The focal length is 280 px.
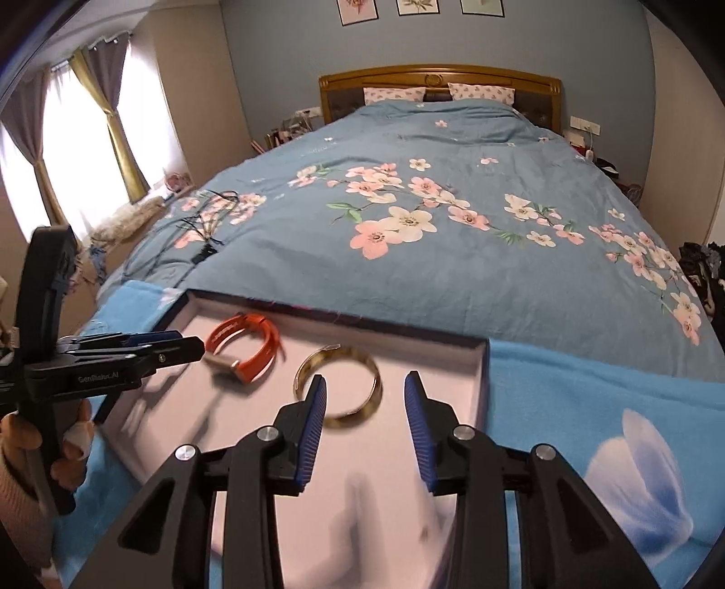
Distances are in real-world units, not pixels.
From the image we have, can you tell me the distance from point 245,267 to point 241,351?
0.250 m

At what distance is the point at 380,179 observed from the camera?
0.577 meters

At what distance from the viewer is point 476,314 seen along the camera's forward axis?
323mm

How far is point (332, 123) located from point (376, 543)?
180.6cm

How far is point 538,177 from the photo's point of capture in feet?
2.180

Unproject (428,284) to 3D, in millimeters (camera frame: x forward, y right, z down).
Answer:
(357, 84, -38)

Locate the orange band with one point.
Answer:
[247,347]

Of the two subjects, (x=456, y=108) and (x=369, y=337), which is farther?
(x=456, y=108)

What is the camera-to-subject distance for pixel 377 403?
0.589 ft

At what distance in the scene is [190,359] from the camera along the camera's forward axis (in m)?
0.168

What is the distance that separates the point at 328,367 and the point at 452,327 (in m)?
0.181

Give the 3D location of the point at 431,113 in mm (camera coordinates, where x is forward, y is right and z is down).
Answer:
(1286, 393, -1174)

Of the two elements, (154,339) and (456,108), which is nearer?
(154,339)

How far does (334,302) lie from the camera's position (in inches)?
14.83

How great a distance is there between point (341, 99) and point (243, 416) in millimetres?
2262

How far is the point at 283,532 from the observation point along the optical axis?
125 mm

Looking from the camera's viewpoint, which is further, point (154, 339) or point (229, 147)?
point (229, 147)

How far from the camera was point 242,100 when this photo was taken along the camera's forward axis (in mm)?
1937
